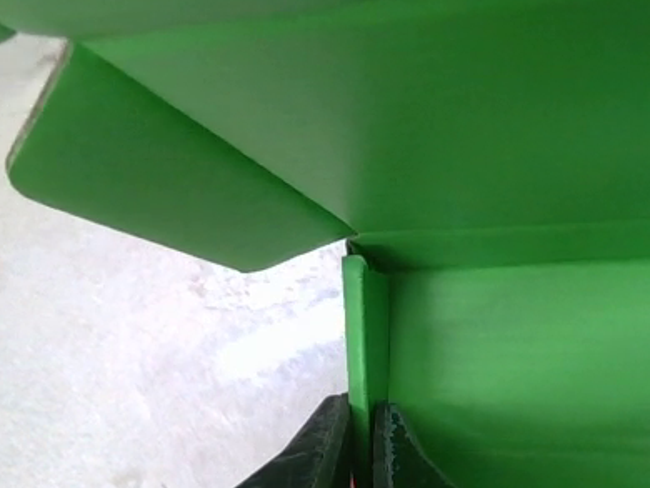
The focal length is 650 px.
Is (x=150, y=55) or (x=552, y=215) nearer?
(x=150, y=55)

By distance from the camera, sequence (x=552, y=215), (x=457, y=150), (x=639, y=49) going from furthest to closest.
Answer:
(x=552, y=215) > (x=457, y=150) > (x=639, y=49)

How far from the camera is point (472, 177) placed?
0.10 metres

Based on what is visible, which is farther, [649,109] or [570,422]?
[570,422]

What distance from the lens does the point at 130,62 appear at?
0.235ft

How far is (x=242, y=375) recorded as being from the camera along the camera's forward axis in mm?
172

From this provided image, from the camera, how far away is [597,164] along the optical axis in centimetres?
8.7

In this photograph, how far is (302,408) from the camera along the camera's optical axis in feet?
0.54

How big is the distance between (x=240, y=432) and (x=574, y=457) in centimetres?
8.5

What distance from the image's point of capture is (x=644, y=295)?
127 millimetres

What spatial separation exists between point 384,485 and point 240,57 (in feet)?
0.20

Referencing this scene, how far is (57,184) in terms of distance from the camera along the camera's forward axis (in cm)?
8.6

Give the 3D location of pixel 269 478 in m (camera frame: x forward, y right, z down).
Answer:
(0.095, -0.008, 0.035)

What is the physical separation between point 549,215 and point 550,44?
5.3 centimetres

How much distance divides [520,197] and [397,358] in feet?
0.19

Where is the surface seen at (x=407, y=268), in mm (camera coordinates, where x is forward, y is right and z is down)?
(147, 19, 6)

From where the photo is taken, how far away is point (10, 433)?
0.20 meters

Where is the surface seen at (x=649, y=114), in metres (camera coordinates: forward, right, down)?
(0.072, 0.037, -0.015)

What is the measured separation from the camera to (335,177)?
0.10 m

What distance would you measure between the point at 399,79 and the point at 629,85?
24 mm

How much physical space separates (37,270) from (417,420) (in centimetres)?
12.6

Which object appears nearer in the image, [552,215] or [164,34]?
[164,34]

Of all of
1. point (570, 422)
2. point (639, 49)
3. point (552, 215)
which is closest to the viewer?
point (639, 49)
